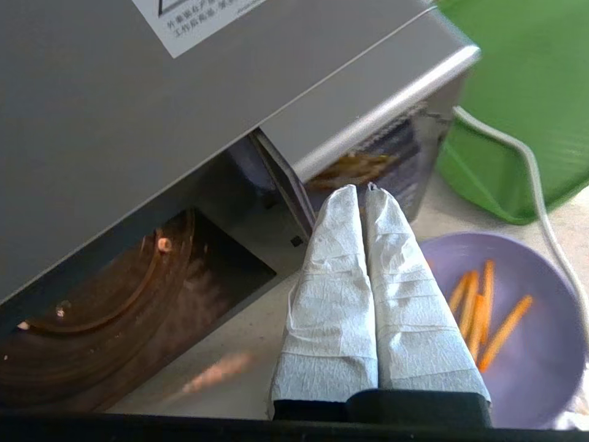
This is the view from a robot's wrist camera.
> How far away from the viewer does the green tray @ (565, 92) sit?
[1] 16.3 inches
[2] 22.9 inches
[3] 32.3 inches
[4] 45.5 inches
[1]
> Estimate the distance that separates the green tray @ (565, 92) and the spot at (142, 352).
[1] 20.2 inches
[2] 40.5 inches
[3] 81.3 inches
[1]
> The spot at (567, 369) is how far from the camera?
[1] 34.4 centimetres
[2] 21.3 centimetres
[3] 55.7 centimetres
[1]
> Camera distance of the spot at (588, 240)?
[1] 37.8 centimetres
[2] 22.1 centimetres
[1]
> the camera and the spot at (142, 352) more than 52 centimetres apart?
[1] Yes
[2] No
[2]
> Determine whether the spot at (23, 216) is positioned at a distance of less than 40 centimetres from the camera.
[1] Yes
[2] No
[1]
